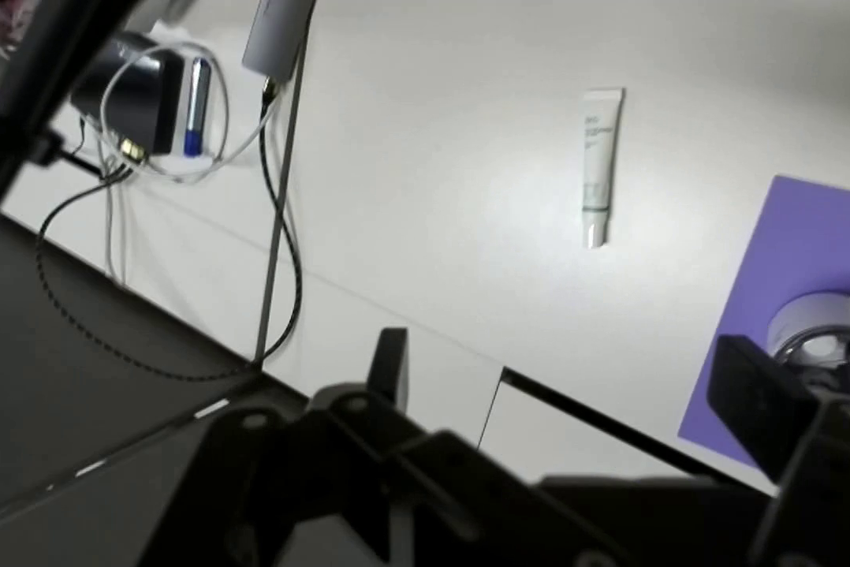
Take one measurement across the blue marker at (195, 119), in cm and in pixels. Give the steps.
Real size ≈ 12.2 cm
Edge pixels: (192, 156), (202, 59)
Size in pixels = √((202 - 192)² + (156 - 59)²) = 98 px
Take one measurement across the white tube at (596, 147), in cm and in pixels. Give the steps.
Real size ≈ 13.9 cm
Edge pixels: (585, 245), (604, 90)
Size in pixels = √((604 - 585)² + (245 - 90)²) = 156 px
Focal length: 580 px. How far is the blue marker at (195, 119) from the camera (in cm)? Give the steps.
Distance = focal length · real size / size in pixels = 580 · 12.2 / 98 = 72.2 cm
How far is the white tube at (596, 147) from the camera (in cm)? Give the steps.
Distance = focal length · real size / size in pixels = 580 · 13.9 / 156 = 51.7 cm
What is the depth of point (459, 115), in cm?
58.7
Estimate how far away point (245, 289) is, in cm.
79.3
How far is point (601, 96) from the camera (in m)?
0.51
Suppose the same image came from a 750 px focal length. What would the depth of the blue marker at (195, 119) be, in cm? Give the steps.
Distance = focal length · real size / size in pixels = 750 · 12.2 / 98 = 93.4 cm
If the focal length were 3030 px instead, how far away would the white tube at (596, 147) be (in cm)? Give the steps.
Distance = focal length · real size / size in pixels = 3030 · 13.9 / 156 = 270.0 cm
